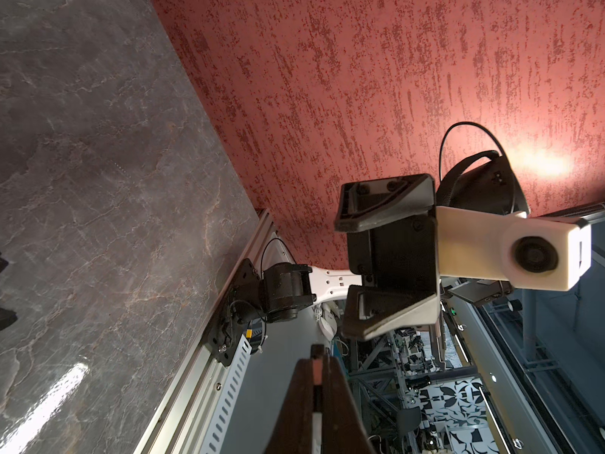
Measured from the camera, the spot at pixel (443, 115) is 58.5 cm away.
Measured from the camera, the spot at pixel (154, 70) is 46.5 cm away.
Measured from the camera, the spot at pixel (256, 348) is 51.9 cm away.
